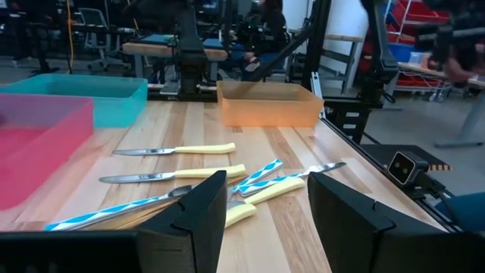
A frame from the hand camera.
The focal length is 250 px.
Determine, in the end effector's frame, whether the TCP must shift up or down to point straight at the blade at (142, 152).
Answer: down
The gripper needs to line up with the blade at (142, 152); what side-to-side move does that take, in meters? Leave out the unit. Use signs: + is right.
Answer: -0.19
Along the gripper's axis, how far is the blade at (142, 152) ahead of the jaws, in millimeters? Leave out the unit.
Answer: 298
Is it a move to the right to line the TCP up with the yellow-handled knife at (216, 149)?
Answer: no
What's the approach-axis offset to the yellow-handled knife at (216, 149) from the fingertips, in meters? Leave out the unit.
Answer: 0.32
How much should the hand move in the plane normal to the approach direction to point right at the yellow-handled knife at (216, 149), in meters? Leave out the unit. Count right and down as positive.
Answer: -0.06, 0.12
